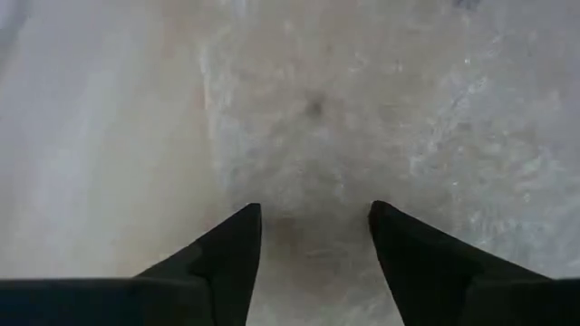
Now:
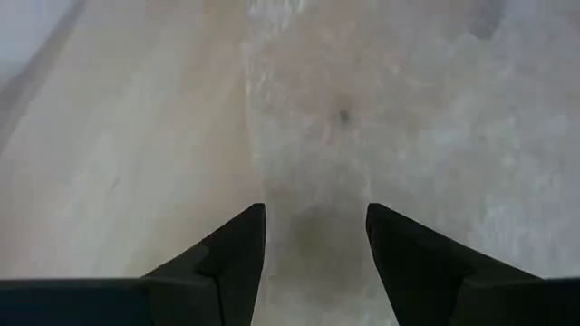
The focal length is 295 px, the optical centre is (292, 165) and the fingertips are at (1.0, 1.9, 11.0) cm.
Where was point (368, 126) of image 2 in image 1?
[340, 123]
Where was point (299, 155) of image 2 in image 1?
[266, 158]
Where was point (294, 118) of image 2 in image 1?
[260, 118]
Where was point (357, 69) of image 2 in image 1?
[325, 61]
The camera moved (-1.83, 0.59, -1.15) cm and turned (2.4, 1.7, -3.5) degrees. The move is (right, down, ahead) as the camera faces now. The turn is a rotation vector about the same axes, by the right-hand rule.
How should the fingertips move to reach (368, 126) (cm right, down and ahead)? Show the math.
Match in image 1: (340, 123)
Lens distortion: small
Without the rotation = (340, 123) rotated by (-2.4, -1.7, 3.5) degrees = (333, 138)
Parallax in x = 333 − 368 = -35 px
Pixels from centre = 333 − 292 = 41 px
Depth = (focal length × move right − pixels from centre × move ahead) ÷ parallax = (295 × (-1.83) − 41 × (-1.15)) ÷ (-35) = (-539.85 − (-47.15)) ÷ (-35) = -492.7 ÷ (-35) = 14.1 cm
Right of the camera = (x − centre x) × depth ÷ focal length = (368 − 292) × 14.1 ÷ 295 = 3.6 cm
Down from the camera = (y − centre y) × depth ÷ focal length = (126 − 165) × 14.1 ÷ 295 = -1.9 cm
Offset = (right, down, depth) − fingertips = (3.6, -1.9, 14.1) − (1.0, 1.9, 11.0) = (2.6, -3.8, 3.1) cm
If I closed now, would that point be between the fingertips? no
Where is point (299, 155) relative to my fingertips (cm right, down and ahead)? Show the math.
Match in image 1: (266, 158)
Lens distortion: small
Without the rotation = (266, 158) rotated by (-2.4, -1.7, 3.5) degrees = (257, 169)
Parallax in x = 257 − 299 = -42 px
Pixels from centre = 257 − 292 = -35 px
Depth = (focal length × move right − pixels from centre × move ahead) ÷ parallax = (295 × (-1.83) − (-35) × (-1.15)) ÷ (-42) = (-539.85 − 40.25) ÷ (-42) = -580.1 ÷ (-42) = 13.8 cm
Right of the camera = (x − centre x) × depth ÷ focal length = (299 − 292) × 13.8 ÷ 295 = 0.3 cm
Down from the camera = (y − centre y) × depth ÷ focal length = (155 − 165) × 13.8 ÷ 295 = -0.5 cm
Offset = (right, down, depth) − fingertips = (0.3, -0.5, 13.8) − (1.0, 1.9, 11.0) = (-0.7, -2.4, 2.8) cm
If I closed now, would that point be between the fingertips? no
